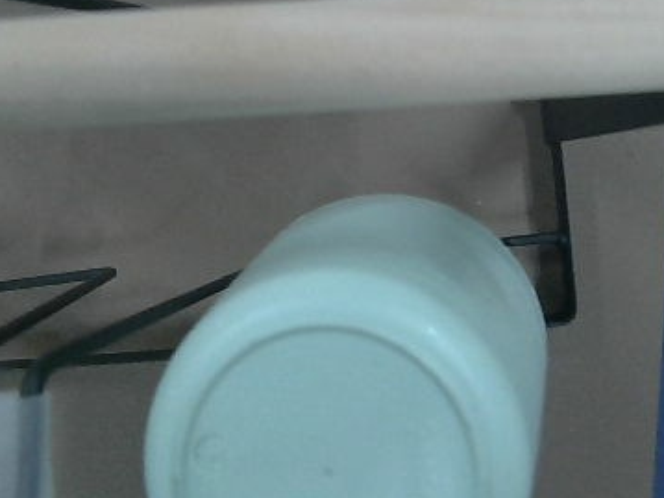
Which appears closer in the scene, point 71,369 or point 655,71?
point 655,71

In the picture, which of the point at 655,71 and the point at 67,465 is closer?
the point at 655,71

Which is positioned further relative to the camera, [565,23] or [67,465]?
[67,465]

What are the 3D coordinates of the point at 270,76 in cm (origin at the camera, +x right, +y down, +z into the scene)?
(-0.7, -2.0, 10.0)

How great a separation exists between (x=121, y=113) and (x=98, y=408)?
0.681 ft

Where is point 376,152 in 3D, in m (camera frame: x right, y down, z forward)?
(0.014, -0.031, 0.277)

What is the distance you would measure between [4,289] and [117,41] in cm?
20.8

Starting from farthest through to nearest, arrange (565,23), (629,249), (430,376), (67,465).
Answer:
(67,465)
(629,249)
(430,376)
(565,23)

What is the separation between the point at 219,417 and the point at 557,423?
181 mm

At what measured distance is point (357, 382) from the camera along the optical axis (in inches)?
4.92

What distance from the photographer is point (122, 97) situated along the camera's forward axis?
103 mm

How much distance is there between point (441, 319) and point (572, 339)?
167 mm

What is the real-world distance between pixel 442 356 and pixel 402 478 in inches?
0.74

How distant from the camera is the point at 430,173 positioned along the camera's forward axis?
10.86 inches

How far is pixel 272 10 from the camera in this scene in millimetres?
102

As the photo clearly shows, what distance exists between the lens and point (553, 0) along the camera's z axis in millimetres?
97

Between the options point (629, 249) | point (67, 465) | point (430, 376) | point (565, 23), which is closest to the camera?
point (565, 23)

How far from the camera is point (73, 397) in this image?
0.294 m

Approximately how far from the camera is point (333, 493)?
12.8 centimetres

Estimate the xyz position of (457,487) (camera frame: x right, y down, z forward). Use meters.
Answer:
(0.018, 0.034, 0.125)

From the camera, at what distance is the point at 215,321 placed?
13.0 cm

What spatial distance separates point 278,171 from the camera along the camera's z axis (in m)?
0.281

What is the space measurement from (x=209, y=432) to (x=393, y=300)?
33 mm
